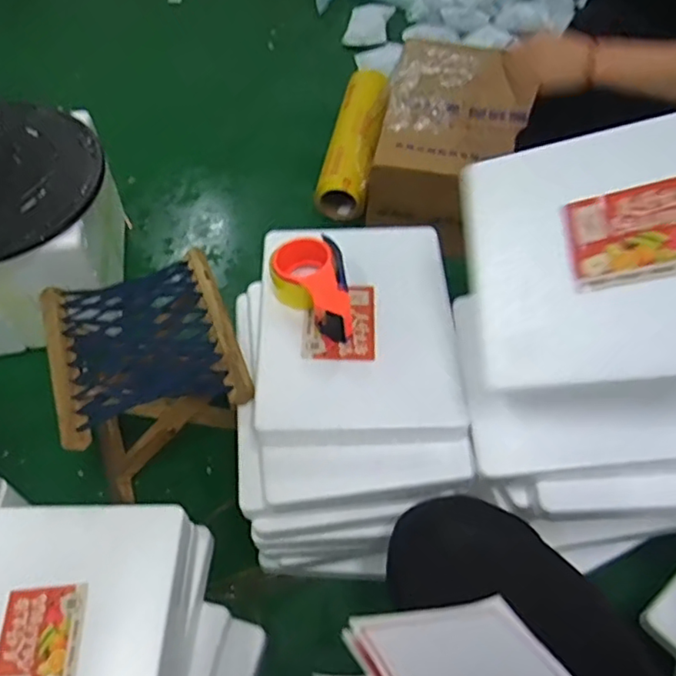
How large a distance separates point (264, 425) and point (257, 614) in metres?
0.311

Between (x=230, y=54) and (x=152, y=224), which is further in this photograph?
(x=230, y=54)

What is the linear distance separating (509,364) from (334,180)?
75.5cm

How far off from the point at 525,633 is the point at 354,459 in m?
0.318

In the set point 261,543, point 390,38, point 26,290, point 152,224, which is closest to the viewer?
point 261,543

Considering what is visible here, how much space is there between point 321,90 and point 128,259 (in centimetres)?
74.2

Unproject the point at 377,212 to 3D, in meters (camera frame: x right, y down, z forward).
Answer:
(0.083, -0.267, 1.333)

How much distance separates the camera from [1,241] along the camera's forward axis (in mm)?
918

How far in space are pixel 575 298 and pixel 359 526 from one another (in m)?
0.379

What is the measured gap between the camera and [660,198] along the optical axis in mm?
609

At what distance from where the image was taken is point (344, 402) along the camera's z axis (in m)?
0.746

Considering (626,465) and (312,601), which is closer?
(626,465)

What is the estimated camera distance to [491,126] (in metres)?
1.244

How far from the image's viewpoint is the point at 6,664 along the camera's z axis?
0.651m

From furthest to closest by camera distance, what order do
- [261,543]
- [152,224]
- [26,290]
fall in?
[152,224] → [26,290] → [261,543]

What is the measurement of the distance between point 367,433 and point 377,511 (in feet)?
0.322

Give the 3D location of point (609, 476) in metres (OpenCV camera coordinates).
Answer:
(0.304, 0.157, 0.687)

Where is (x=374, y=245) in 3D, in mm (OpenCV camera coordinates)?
(51, -129, 872)

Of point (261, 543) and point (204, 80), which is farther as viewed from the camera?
point (204, 80)

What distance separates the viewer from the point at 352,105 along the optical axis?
142.9cm

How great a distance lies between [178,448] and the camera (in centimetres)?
98.8

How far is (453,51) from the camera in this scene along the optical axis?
4.484 feet

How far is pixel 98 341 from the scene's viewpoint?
2.819ft
